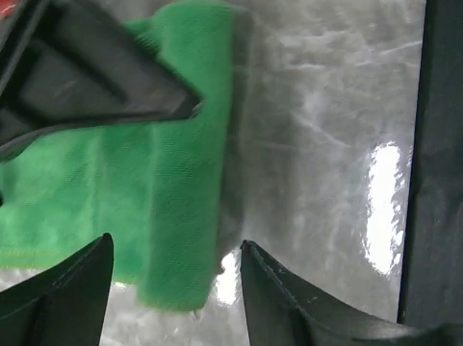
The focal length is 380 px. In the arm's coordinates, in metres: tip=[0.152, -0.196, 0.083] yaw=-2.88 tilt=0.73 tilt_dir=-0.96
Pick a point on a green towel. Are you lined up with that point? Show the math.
Green towel: pixel (138, 183)
Spot straight below the gripper: (199, 226)
Gap right in the picture ≈ -0.042 m
Gap up in the picture ≈ 0.016 m
Picture right, in the arm's axes = (cos(yaw), sin(yaw)) = (cos(-2.88), sin(-2.88)) = (-0.966, -0.259)
Picture up, in the arm's axes = (-sin(yaw), cos(yaw)) = (0.259, -0.966)
Move = gap right * picture right + gap up * picture up = -0.042 * (-0.966, -0.259) + 0.016 * (0.259, -0.966) = (0.045, -0.005) m
Target = tip + move = (0.152, -0.196) + (0.045, -0.005) = (0.197, -0.201) m
Distance to move = sqrt(0.045^2 + (-0.005)^2) = 0.045 m
Lined up (within 0.02 m)? 0.045 >= 0.02, so no
